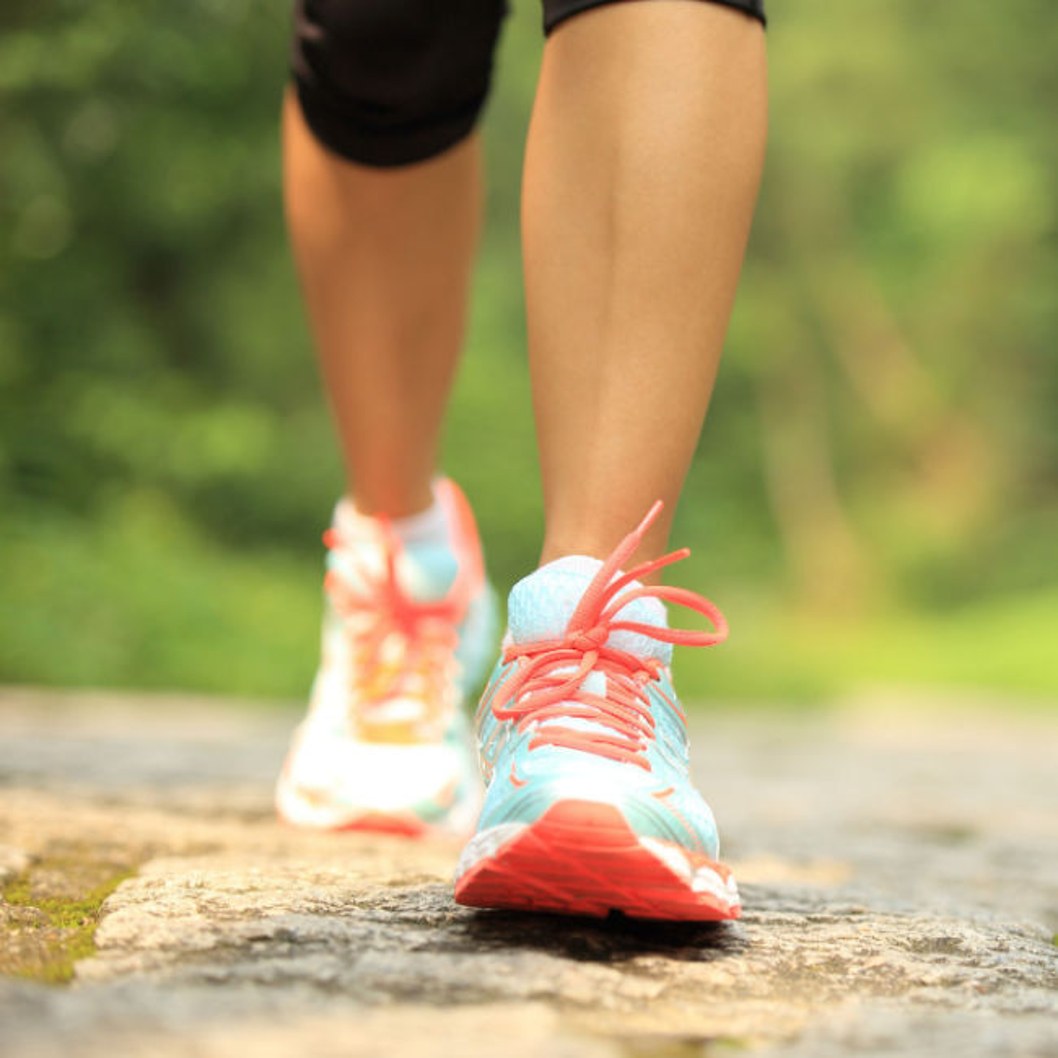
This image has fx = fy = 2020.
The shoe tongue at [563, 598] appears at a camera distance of 81.9 cm.
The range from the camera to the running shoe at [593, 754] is 77.8 cm.
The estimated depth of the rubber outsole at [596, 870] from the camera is 73.5 cm.
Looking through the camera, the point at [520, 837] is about 73.5 cm away.
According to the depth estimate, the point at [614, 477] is 83.2 cm from the camera.
